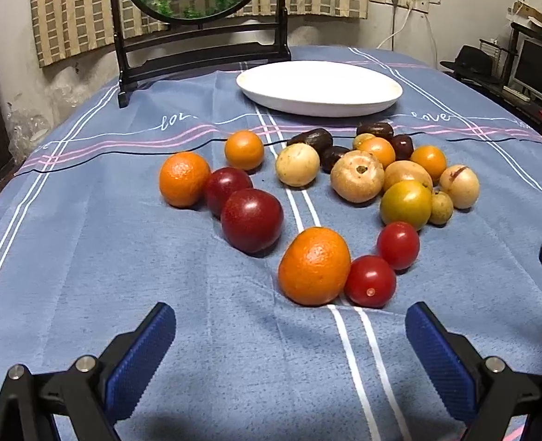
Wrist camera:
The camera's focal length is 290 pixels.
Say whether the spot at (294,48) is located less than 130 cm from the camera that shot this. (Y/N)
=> Y.
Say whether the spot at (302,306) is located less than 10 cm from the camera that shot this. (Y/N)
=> N.
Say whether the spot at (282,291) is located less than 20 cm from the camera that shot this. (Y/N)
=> Y.
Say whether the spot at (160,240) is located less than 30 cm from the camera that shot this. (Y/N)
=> Y.
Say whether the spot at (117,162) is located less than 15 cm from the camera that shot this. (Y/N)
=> N.
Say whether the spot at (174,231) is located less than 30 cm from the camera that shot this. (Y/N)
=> Y.
